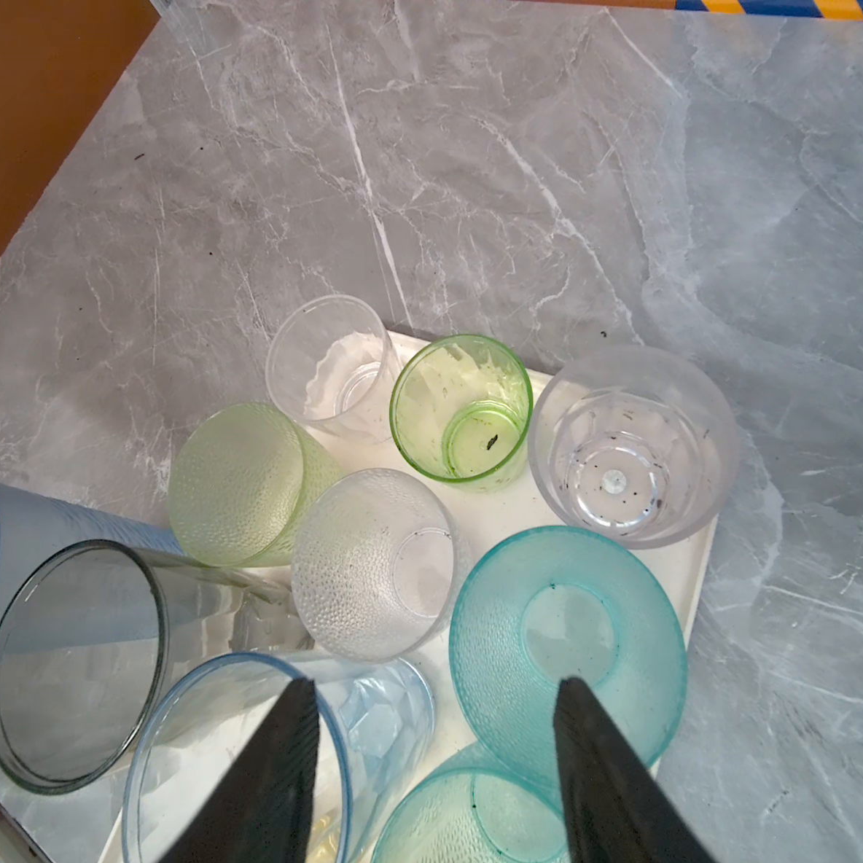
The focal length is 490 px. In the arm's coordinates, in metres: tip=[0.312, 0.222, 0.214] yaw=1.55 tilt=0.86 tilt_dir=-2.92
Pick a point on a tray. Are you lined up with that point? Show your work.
Tray: pixel (491, 514)
Going straight down, the gripper lands at: (502, 663)
Gap right in the image ≈ -0.020 m
Gap up in the image ≈ 0.070 m
Image right, in the arm's axes = (cos(yaw), sin(yaw)) = (cos(1.55), sin(1.55)) = (0.021, 1.000)
Image up, in the arm's axes = (-sin(yaw), cos(yaw)) = (-1.000, 0.021)
Move = gap right × image right + gap up × image up = -0.020 × (0.021, 1.000) + 0.070 × (-1.000, 0.021) = (-0.070, -0.019) m
Target = tip + move = (0.312, 0.222) + (-0.070, -0.019) = (0.242, 0.203) m
Length of the move = √((-0.070)² + (-0.019)²) = 0.073 m
Lined up (within 0.02 m)? 0.073 ≥ 0.02, so no
